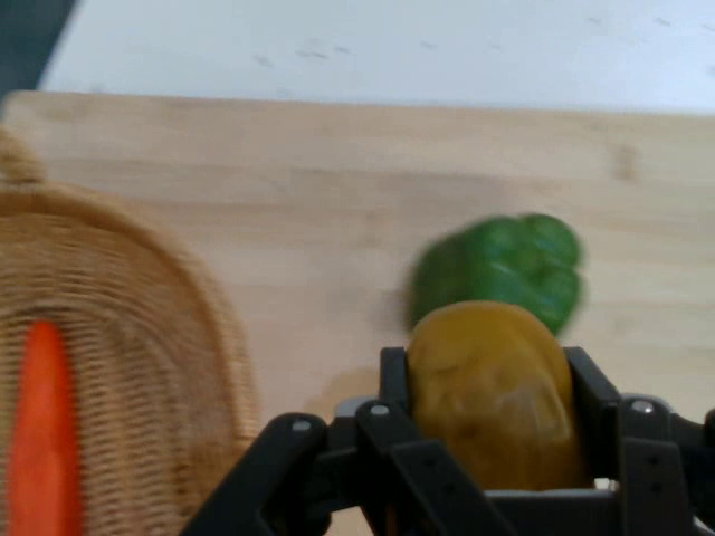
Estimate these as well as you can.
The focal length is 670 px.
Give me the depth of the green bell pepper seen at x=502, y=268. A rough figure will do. Approximately 29 cm
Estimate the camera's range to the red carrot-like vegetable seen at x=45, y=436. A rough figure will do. Approximately 32 cm
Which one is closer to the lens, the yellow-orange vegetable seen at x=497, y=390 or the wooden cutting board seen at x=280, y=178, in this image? The yellow-orange vegetable
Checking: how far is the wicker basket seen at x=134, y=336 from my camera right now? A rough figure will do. Approximately 36 cm
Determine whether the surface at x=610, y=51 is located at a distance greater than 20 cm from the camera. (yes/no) Yes
